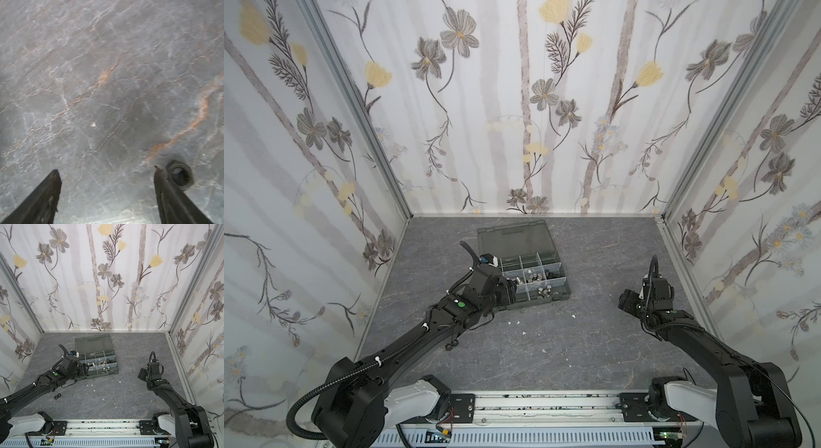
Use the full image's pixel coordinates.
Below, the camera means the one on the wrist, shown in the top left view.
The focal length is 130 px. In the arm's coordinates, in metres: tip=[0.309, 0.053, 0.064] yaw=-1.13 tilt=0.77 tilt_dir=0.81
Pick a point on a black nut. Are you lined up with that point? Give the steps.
Black nut: at (179, 175)
Going straight down, the gripper lands at: (121, 162)
Gap right in the picture: about 0.055 m
Gap up in the picture: about -0.006 m
Picture right, in the arm's axes = (cos(yaw), sin(yaw)) = (cos(-1.13), sin(-1.13)) = (0.427, -0.904)
Picture up, in the arm's axes = (-sin(yaw), cos(yaw)) = (0.904, 0.427)
Move = gap right * picture right + gap up * picture up = 0.055 * (0.427, -0.904) + (-0.006) * (0.904, 0.427) = (0.018, -0.052) m
New position = tip + move = (0.309, 0.053) + (0.018, -0.052) = (0.327, 0.001) m
Length of the move = sqrt(0.018^2 + (-0.052)^2) = 0.055 m
Lined up (within 0.02 m)? 0.055 >= 0.02, so no
